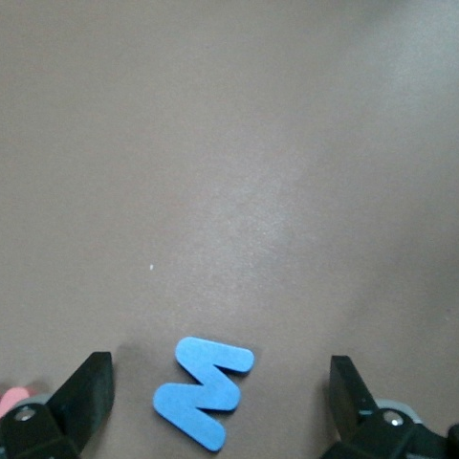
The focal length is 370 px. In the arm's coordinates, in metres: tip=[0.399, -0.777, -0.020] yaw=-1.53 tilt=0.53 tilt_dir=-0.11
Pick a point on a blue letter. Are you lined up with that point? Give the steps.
Blue letter: pixel (179, 402)
Going straight down, the gripper lands at: (221, 373)
Error right in the picture ≈ -0.016 m
Error up in the picture ≈ -0.011 m
Picture right, in the arm's axes = (cos(yaw), sin(yaw)) = (cos(-1.53), sin(-1.53)) = (0.041, -0.999)
Picture up, in the arm's axes = (-sin(yaw), cos(yaw)) = (0.999, 0.041)
Move = error right × picture right + error up × picture up = -0.016 × (0.041, -0.999) + (-0.011) × (0.999, 0.041) = (-0.012, 0.016) m
Goal = tip + move = (0.399, -0.777) + (-0.012, 0.016) = (0.387, -0.761) m
Distance to move = √((-0.012)² + 0.016²) = 0.02000 m
Lined up (within 0.02 m)? 0.02000 ≥ 0.02, so no
